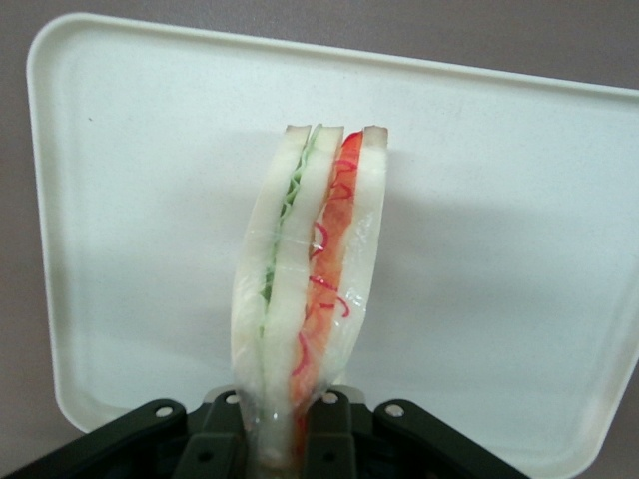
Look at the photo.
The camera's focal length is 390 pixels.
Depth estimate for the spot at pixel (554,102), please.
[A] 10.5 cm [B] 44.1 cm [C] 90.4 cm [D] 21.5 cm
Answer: D
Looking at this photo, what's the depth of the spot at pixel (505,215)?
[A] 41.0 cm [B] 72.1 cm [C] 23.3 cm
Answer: C
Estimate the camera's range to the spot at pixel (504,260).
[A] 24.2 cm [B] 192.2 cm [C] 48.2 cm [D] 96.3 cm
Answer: A
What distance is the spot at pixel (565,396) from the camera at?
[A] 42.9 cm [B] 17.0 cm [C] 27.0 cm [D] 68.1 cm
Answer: C
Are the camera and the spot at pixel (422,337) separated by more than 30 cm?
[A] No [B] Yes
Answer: A
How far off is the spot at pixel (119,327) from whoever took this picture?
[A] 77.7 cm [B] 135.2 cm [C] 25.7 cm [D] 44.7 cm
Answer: C
